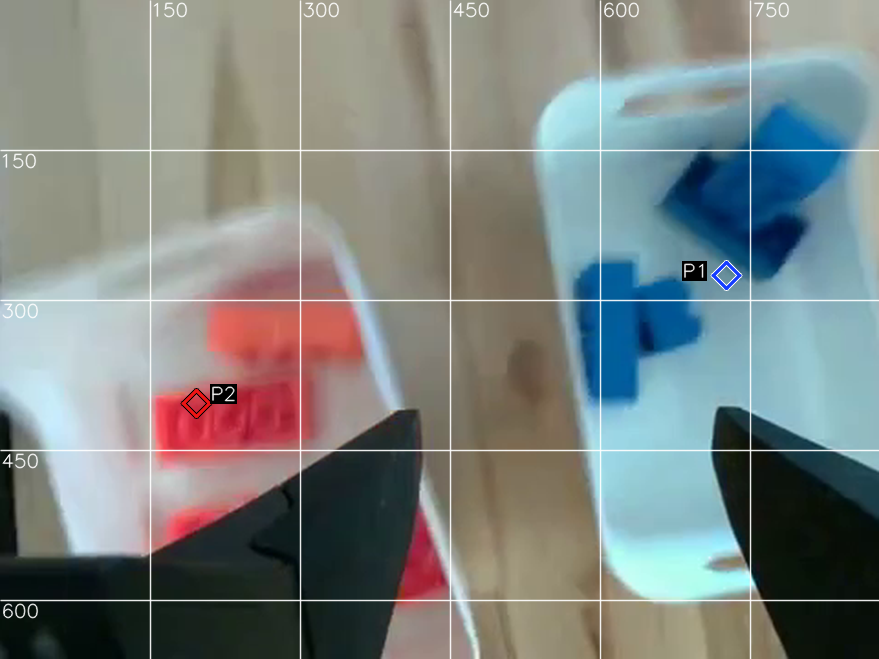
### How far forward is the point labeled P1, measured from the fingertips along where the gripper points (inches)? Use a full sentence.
Along the tool axis, the point labeled P1 sits beyond the tool tip by 7.5 inches.

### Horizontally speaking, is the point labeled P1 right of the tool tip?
Yes.

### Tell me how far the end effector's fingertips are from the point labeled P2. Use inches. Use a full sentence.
The point labeled P2 is located 8.9 inches from the end effector's fingertips.

